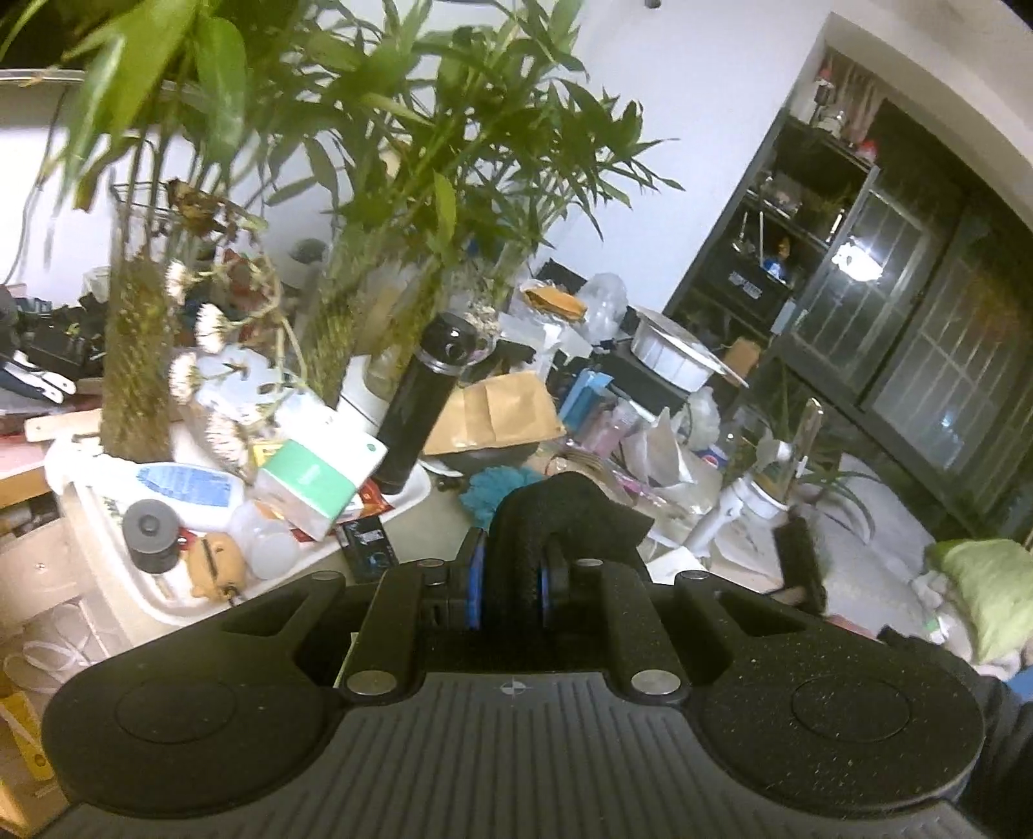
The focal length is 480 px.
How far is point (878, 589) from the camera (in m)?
1.242
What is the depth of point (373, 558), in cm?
44.9
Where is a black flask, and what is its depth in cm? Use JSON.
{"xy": [443, 353], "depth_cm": 50.3}
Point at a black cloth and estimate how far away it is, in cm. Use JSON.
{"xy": [565, 508], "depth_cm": 13.1}
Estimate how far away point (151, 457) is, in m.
0.383
